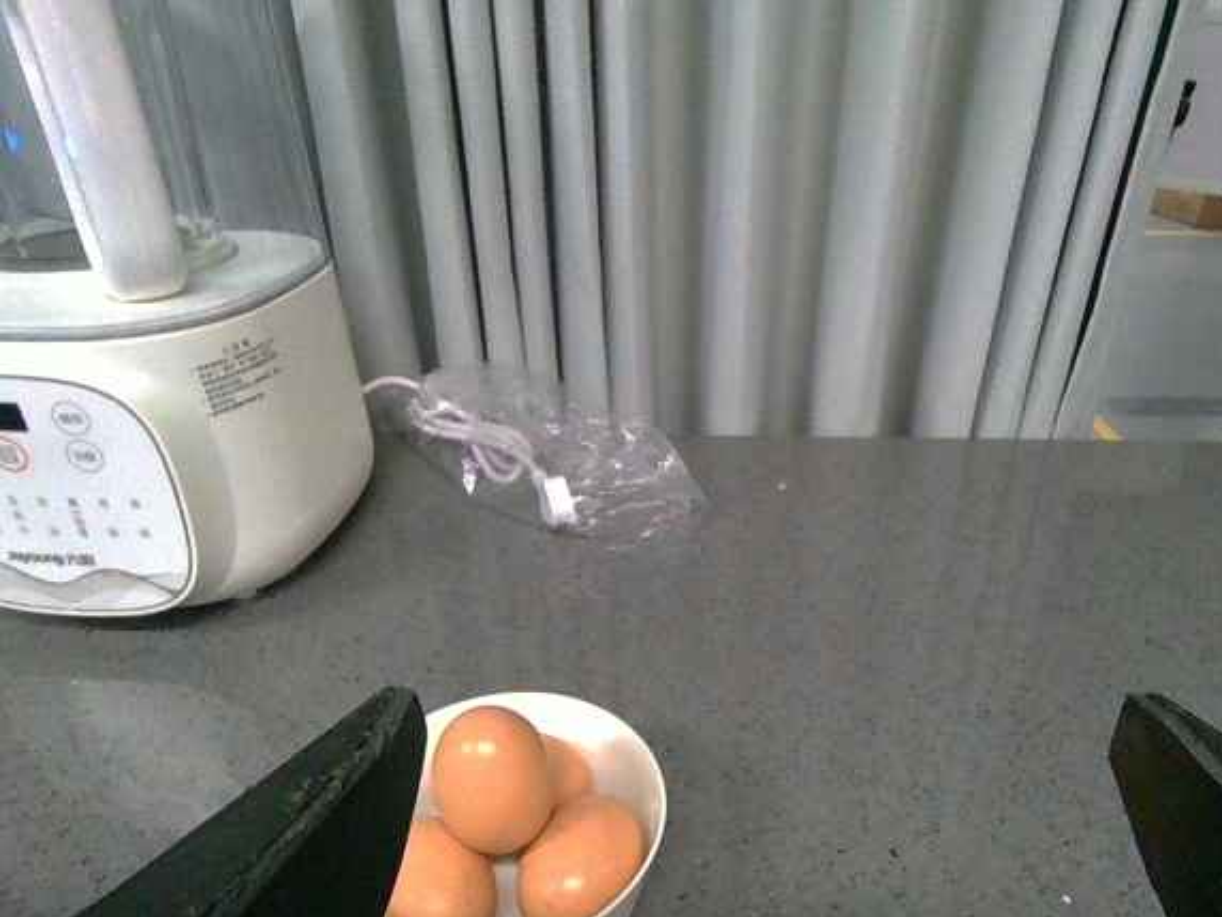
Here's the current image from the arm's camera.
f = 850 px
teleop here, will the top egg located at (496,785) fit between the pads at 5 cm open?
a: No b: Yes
b
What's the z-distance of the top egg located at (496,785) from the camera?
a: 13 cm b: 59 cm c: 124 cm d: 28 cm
d
